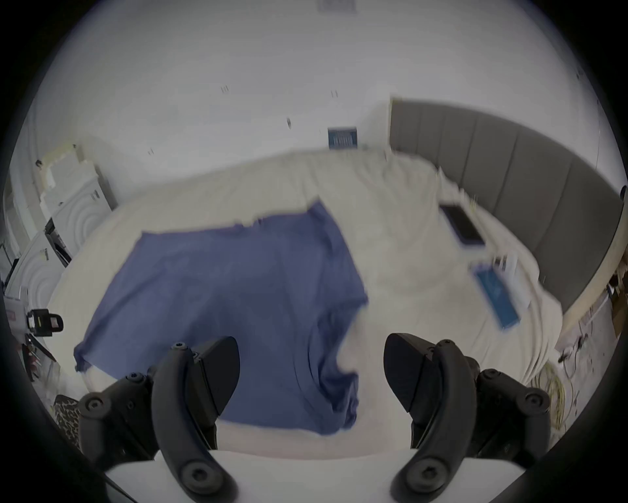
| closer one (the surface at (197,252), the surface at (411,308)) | the surface at (411,308) |
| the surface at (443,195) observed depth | 47 centimetres |
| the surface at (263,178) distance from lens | 67 centimetres |
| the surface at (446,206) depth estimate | 43 centimetres |
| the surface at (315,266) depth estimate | 32 centimetres |
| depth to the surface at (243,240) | 39 centimetres |
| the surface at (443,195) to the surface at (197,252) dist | 70 centimetres |
